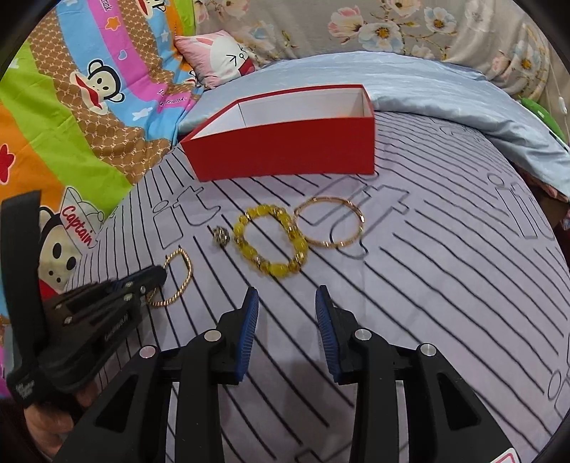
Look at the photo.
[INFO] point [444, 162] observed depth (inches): 8.2
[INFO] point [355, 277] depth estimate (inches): 5.9
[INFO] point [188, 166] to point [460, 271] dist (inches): 15.4
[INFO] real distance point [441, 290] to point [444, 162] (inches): 7.0
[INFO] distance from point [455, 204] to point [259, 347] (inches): 8.3
